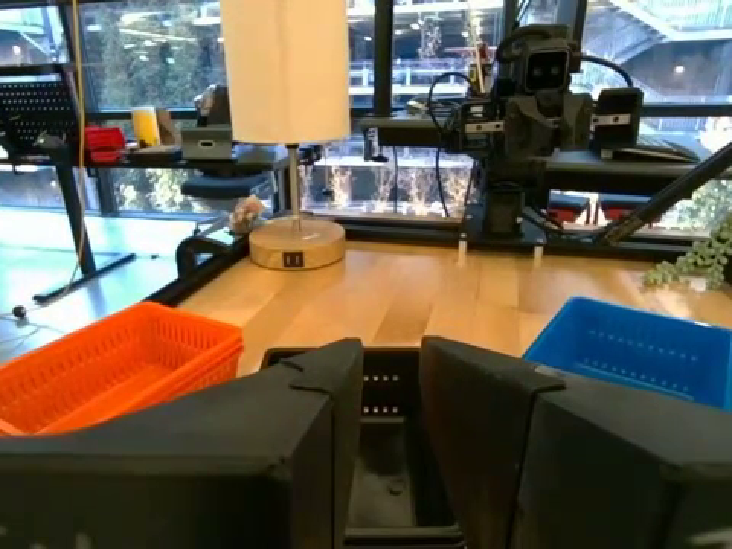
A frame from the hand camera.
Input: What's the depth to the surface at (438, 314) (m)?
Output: approx. 0.549 metres
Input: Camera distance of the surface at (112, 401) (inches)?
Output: approx. 14.7 inches
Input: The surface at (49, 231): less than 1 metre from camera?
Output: no
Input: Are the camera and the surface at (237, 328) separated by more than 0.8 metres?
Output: no
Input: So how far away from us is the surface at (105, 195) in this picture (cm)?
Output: approx. 337.2 centimetres
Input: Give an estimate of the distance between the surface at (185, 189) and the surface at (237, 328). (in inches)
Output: approx. 104.3 inches
